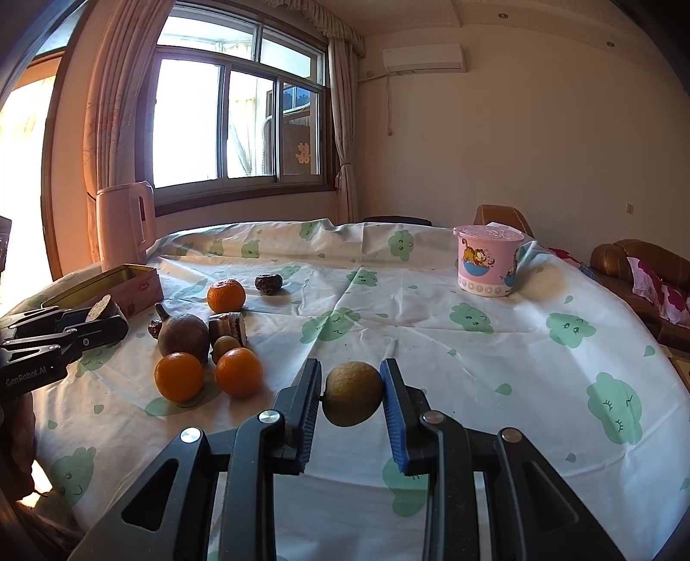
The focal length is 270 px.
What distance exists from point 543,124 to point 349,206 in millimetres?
2057

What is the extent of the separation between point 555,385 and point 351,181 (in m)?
2.489

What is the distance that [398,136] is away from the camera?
2206mm

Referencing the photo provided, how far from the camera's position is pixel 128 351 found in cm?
20.0

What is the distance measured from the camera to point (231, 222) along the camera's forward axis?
1.515 m

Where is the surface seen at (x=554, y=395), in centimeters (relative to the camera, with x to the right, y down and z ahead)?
(15.6, 7.4, 14.4)

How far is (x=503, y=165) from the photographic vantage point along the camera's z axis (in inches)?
71.99

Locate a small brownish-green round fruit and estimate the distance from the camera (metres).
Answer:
(354, 393), 0.099 metres

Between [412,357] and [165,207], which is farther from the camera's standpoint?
[165,207]

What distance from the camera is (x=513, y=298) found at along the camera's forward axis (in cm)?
30.8

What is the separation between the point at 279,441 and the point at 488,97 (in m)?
2.734

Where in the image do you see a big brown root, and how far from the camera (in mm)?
[183, 339], 177 mm

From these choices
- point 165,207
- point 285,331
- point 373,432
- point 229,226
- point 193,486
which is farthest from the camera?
point 165,207

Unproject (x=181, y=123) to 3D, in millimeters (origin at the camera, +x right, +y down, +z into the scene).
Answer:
(-983, -1026, 1073)

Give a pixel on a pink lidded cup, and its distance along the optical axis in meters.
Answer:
(490,266), 0.305 meters

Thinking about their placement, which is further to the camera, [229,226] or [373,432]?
[229,226]

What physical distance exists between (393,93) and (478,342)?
9.066 ft

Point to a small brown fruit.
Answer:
(225, 345)

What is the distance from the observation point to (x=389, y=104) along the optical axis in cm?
210.1

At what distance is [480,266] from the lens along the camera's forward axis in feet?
1.025

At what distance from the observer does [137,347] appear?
209 mm
